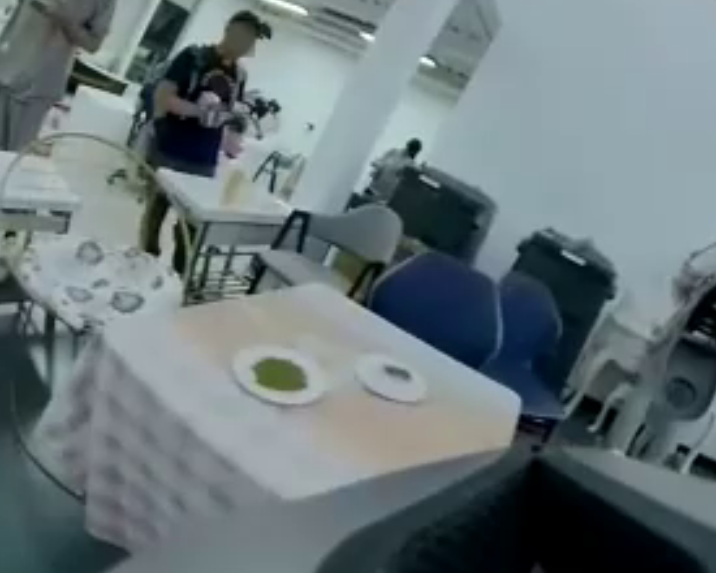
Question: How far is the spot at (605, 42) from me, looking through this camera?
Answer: ~2.1 metres

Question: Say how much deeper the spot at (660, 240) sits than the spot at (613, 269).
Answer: ~0.3 metres

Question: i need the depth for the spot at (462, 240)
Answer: ~2.1 metres

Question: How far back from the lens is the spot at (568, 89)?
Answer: ~2.3 metres

